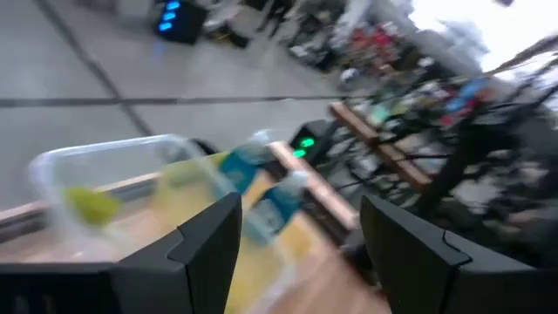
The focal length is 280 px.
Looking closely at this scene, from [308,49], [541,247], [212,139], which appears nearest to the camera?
[541,247]

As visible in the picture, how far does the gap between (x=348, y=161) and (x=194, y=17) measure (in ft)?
8.09

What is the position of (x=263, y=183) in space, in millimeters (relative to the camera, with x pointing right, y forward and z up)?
(-42, 702, -59)

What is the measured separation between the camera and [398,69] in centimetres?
484.4

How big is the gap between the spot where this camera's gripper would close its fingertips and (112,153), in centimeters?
30.9

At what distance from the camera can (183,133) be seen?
2.19 metres

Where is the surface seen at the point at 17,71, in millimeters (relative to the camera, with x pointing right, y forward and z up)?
(-1613, 1717, 537)

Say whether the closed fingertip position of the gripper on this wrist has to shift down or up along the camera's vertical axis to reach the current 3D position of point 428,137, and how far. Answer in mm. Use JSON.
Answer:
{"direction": "up", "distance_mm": 155}

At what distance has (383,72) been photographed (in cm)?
496.5

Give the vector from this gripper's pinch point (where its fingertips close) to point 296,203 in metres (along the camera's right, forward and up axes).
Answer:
(0.017, 0.391, -0.059)

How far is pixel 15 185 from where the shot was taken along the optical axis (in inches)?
48.40

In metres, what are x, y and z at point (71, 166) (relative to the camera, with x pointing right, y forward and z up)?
(-0.222, 0.296, -0.007)

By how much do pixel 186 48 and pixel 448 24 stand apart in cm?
392.3

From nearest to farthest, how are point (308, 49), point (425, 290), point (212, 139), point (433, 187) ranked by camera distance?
point (425, 290) → point (433, 187) → point (212, 139) → point (308, 49)

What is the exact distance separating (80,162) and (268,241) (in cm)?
23.2

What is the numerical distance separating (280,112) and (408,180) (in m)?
2.29

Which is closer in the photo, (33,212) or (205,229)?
(205,229)

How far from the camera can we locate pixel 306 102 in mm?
4456

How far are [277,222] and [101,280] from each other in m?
0.49

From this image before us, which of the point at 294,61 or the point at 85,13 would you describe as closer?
the point at 85,13

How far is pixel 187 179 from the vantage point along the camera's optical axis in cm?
42.4

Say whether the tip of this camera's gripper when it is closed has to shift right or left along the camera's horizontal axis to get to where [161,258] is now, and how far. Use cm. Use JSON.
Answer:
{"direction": "left", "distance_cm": 3.5}

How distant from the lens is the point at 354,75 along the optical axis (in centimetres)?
523.2

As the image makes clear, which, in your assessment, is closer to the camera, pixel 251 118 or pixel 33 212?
pixel 33 212

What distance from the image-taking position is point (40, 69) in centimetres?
183.3

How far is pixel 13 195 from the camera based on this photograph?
119.2 cm

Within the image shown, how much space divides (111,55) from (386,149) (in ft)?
7.85
